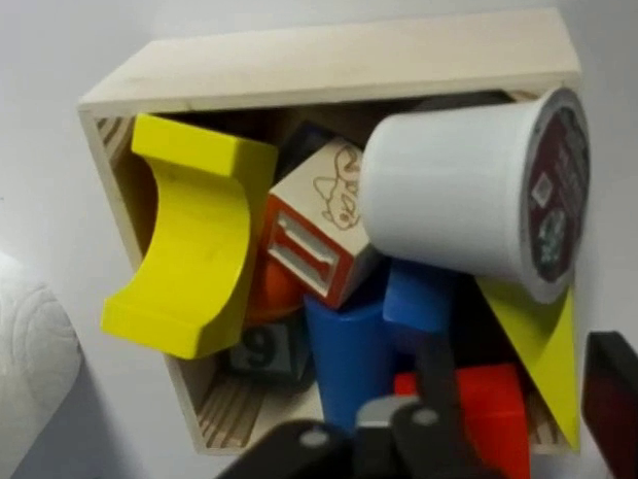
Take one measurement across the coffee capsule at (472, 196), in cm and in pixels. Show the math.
Real span ≈ 5.5 cm
Edge pixels: (359, 196), (586, 196)
Apparent span = 586 - 359 = 227 px
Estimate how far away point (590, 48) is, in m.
0.23
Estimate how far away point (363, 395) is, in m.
0.23
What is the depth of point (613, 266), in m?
0.28
